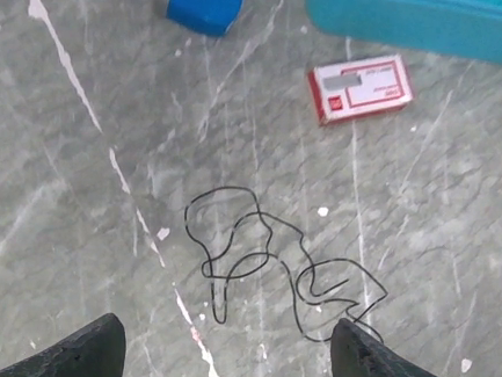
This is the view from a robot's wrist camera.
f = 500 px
Should the end effector go left or right so it's aligned with the red-and-white box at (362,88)?
Right
Would moving the gripper 160 millimetres in its pointing direction leave it still before the red-and-white box?
Yes
